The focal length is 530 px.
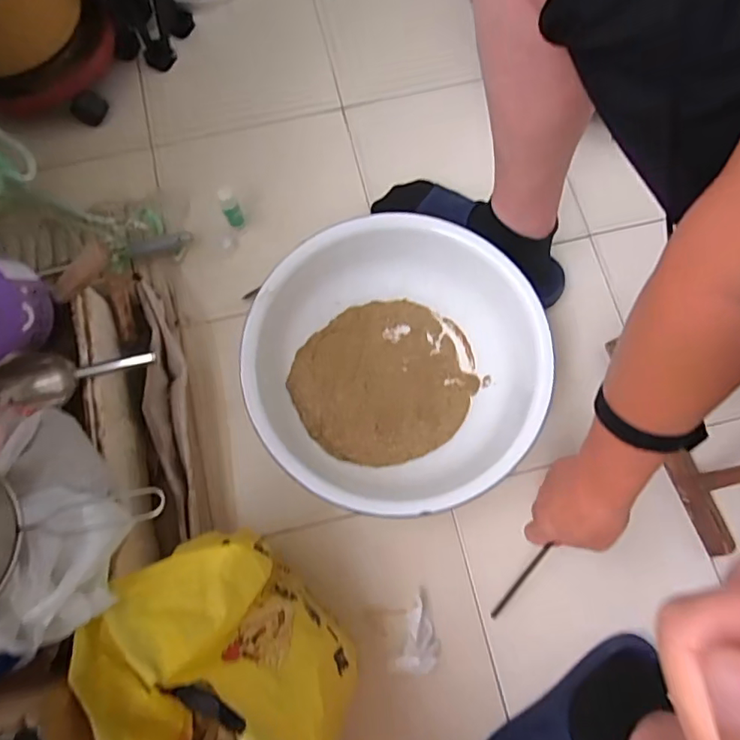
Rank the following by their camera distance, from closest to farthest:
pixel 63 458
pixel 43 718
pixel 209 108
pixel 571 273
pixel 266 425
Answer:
pixel 43 718, pixel 63 458, pixel 266 425, pixel 571 273, pixel 209 108

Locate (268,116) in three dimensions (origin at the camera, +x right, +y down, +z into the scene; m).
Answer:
(-0.160, -0.399, 0.841)

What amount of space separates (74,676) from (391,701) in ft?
1.24

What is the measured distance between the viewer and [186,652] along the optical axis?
0.40 meters

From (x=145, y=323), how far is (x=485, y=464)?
458 millimetres

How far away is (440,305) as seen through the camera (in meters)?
0.74

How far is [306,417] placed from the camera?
682 mm

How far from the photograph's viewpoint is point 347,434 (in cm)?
67.9

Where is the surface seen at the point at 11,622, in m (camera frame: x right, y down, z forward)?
(-0.291, 0.205, 0.433)

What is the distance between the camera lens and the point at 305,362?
70.7cm

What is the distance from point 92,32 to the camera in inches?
32.83

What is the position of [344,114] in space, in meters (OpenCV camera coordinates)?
(-0.041, -0.404, 0.843)

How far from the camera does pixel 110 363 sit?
0.56m

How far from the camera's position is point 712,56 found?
0.33m

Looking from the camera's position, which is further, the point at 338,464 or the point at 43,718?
the point at 338,464

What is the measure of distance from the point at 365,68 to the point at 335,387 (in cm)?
54.6

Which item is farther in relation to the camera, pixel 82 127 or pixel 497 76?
pixel 82 127

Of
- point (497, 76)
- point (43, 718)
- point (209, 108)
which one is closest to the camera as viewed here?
point (43, 718)

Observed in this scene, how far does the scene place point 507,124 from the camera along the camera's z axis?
0.50m

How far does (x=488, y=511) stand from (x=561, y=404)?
6.56 inches

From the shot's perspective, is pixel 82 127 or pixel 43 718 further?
pixel 82 127

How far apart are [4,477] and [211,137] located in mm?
579

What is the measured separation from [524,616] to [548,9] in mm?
612
